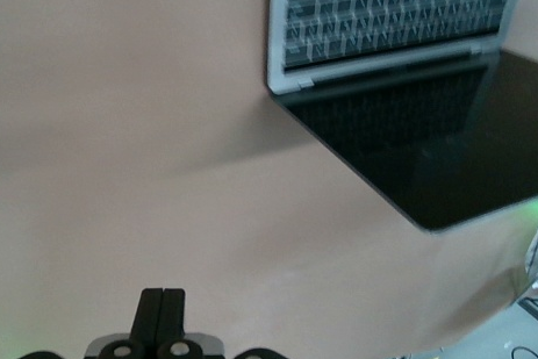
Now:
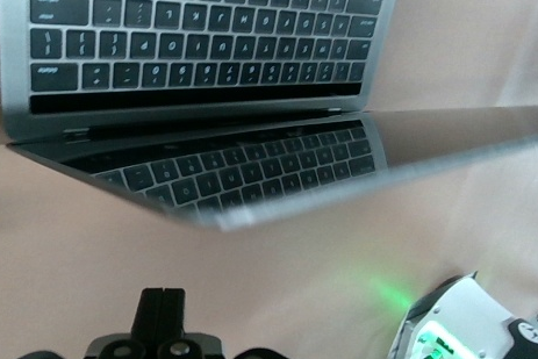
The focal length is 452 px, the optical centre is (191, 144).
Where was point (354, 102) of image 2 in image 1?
[494, 42]
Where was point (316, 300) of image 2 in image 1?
hidden
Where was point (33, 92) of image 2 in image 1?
[284, 63]
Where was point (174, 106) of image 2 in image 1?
[364, 61]
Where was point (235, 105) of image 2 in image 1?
[403, 56]
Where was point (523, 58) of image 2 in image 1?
out of view
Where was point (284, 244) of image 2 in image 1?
hidden
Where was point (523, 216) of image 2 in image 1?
out of view
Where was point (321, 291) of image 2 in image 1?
hidden
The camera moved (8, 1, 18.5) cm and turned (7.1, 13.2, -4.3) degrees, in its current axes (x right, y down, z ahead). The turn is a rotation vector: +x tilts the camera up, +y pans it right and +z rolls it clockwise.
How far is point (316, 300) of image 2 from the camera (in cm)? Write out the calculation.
Match in image 1: hidden, so can't triangulate
Depth ~ 51.9 cm
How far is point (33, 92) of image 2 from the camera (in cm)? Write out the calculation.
Match in image 1: (284, 63)
Lens distortion: small
Corrected for the turn = (284, 63) rotated by (-7.1, -13.2, 4.3) degrees = (182, 124)
Disparity in x = 182 - 33 = 149 px
Pixels from centre = 182 - 191 = -9 px
Depth = (focal length * move right - pixels from centre * move ahead) / disparity = (452 * 8 - (-9) * 18.5) / 149 = (3616 - (-166.5)) / 149 = 3782.5 / 149 = 25.4 cm
